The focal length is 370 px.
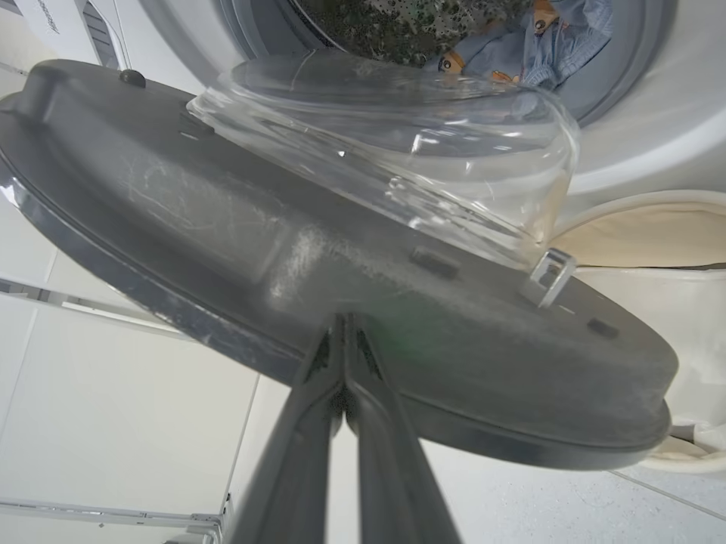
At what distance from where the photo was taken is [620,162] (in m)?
0.369

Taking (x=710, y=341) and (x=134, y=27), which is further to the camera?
(x=710, y=341)

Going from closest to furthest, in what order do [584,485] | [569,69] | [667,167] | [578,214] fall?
[569,69], [667,167], [578,214], [584,485]

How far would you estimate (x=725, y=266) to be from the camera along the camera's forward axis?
0.395 meters

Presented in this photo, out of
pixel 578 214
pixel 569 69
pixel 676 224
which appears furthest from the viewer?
pixel 578 214

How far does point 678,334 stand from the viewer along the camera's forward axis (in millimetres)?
438

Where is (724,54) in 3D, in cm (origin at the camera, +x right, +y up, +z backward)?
(22.6, 13.6, -22.9)

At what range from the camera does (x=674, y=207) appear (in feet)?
1.204

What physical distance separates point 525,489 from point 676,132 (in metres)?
0.552

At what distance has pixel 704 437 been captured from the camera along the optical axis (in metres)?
0.377

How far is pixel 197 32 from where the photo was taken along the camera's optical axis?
353 millimetres

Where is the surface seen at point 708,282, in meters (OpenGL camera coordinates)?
(0.393, -0.012, -0.429)

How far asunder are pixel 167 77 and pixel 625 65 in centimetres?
44.1

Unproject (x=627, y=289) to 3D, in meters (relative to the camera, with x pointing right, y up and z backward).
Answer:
(0.349, -0.024, -0.503)

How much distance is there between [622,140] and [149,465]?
159.7 centimetres

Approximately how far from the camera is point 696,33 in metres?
0.224

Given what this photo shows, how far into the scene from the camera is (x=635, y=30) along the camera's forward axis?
236mm

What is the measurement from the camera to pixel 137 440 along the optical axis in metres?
1.279

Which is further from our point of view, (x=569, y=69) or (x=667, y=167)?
(x=667, y=167)

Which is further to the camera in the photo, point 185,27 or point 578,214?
point 578,214

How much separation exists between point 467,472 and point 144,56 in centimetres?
81.7

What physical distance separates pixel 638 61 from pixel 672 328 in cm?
33.3

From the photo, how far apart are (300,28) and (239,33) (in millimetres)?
91
